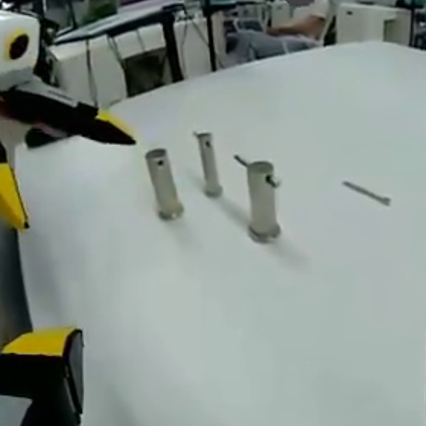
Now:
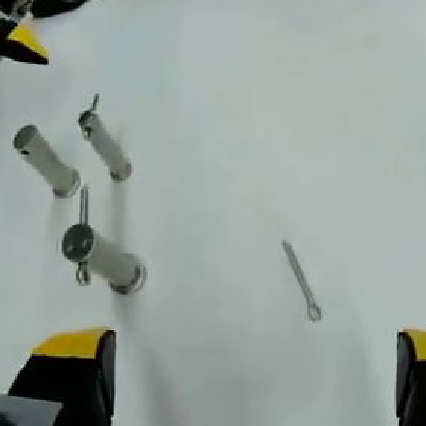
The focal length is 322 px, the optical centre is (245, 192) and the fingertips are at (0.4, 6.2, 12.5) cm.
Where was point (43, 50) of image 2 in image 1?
[126, 130]
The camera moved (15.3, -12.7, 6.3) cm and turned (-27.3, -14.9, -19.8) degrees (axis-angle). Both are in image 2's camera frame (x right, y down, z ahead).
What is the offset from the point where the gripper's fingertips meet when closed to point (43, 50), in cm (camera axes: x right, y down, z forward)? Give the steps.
In image 1: (126, 130)
Lens distortion: too large to triangulate
Depth by eye ≈ 20.8 cm
Right of the camera ≈ -16.6 cm
Down from the camera ≈ -11.6 cm
From the fingertips = (right, down, depth) − fingertips = (-16.6, -11.6, 20.8) − (0.4, 6.2, 12.5) = (-17.0, -17.8, 8.3) cm
Between the fingers? no
